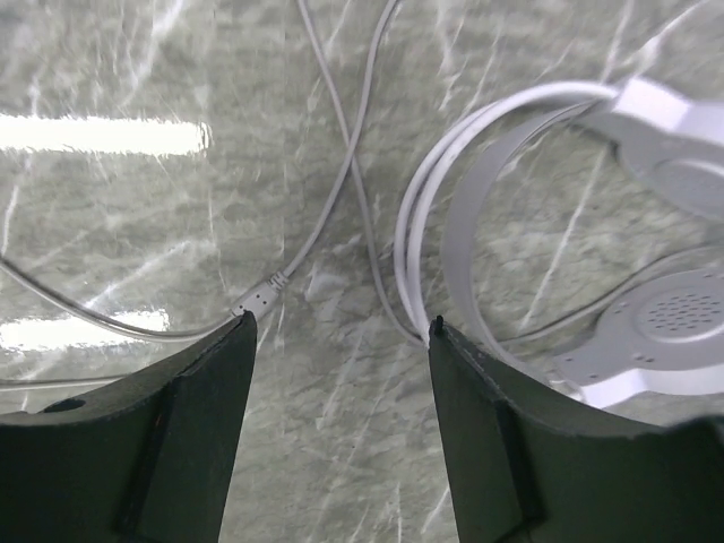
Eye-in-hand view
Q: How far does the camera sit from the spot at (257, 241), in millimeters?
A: approx. 237mm
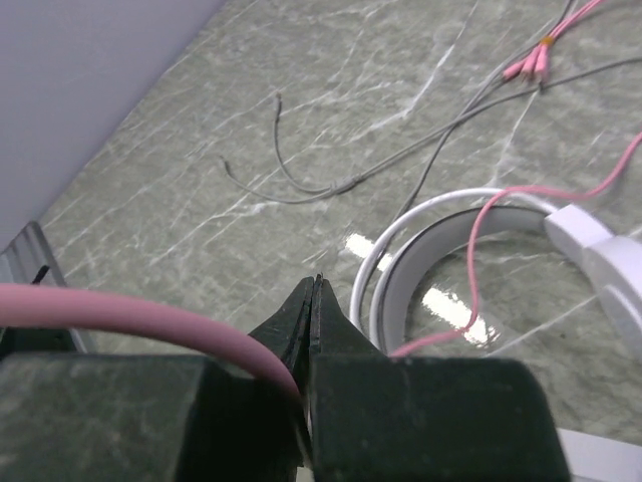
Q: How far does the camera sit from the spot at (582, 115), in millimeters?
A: approx. 337mm
